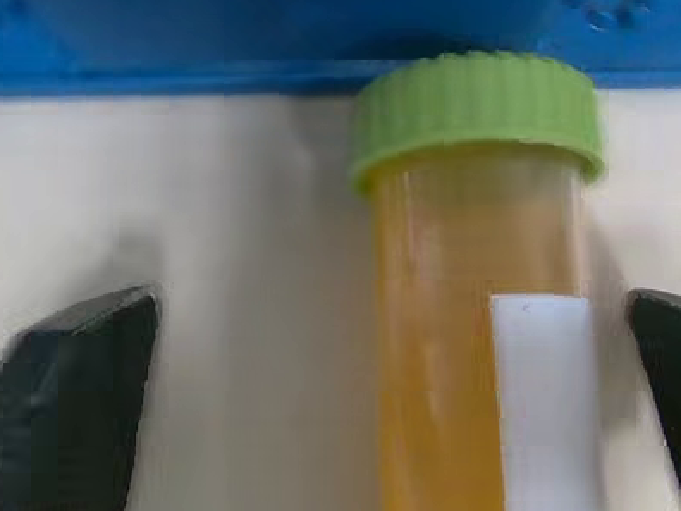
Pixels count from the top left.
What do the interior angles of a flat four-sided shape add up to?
They add up to 360 degrees.
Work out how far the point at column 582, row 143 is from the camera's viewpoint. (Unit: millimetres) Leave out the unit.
89
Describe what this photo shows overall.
A capped, see-through tube with yellow-orange contents stands out against a pale surface, with a white label on its side. Dark gripper fingers reach in from the left and right edges. A blue object runs along the top, and the picture is a little blurry.
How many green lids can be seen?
Just one.
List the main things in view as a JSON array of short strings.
["yellow-orange tube", "green cap", "white label", "left dark gripper finger", "right dark gripper finger", "blue object", "pale surface"]
